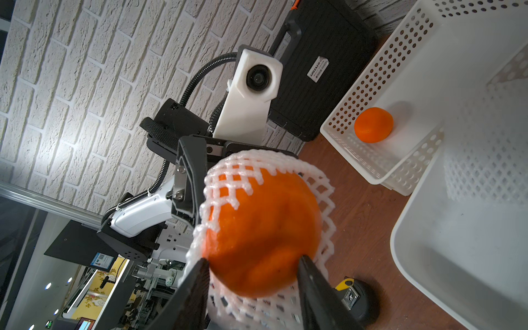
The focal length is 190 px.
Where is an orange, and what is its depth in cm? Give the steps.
Location: (374, 121)
Edge pixels: (361, 113), (385, 137)
Size in pixels = √((385 − 361)² + (137 − 113)²) = 34 px
True size ≈ 7.1 cm
Distance = focal length × true size / size in pixels = 190 × 7.1 / 34 = 39.7 cm
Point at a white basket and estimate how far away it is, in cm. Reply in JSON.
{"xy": [453, 43], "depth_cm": 36.4}
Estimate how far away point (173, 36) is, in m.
0.601
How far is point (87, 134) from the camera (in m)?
0.636
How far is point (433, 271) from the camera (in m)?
0.260
